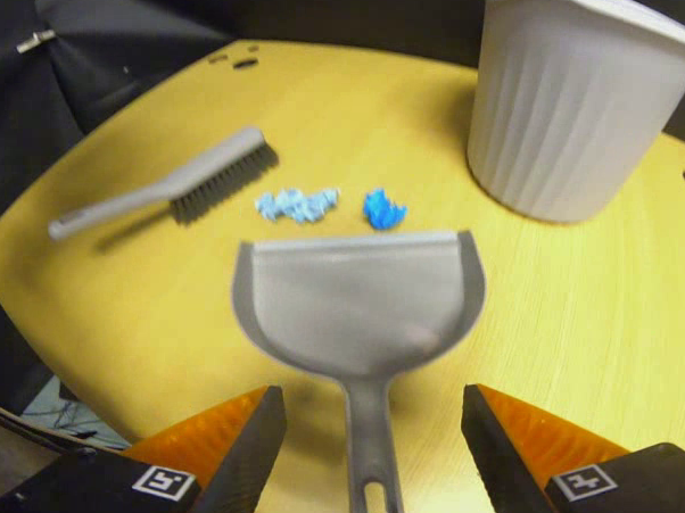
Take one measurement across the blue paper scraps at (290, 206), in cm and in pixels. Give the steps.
Real span ~ 8.6 cm
Opposite edges: (255, 206), (335, 206)
Span in the image = 335 - 255 = 80 px
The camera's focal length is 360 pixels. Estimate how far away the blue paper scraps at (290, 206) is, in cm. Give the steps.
Depth = focal length * real span / span in the image = 360 * 8.6 / 80 = 38.7 cm
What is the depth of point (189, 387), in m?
0.25
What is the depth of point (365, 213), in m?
0.37
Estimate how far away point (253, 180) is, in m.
0.41
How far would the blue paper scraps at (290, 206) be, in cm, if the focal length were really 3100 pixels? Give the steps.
Depth = focal length * real span / span in the image = 3100 * 8.6 / 80 = 333.2 cm
